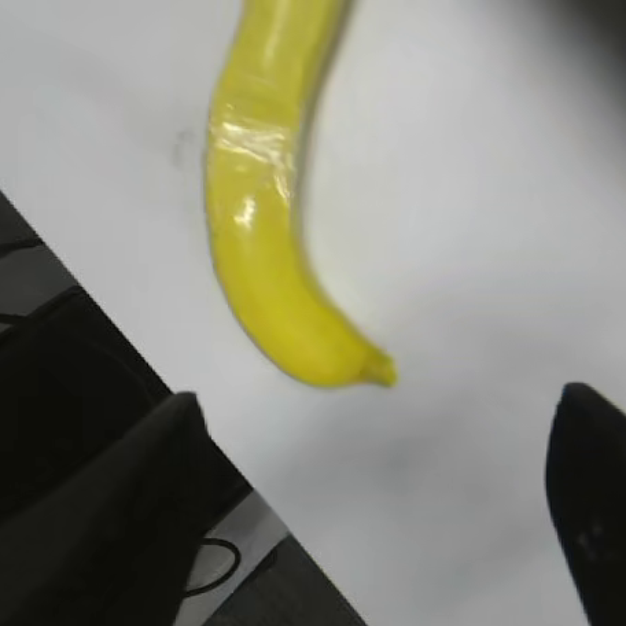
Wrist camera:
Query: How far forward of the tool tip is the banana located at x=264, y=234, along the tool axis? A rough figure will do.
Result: ~0.15 meters
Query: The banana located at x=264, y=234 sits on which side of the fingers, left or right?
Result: left
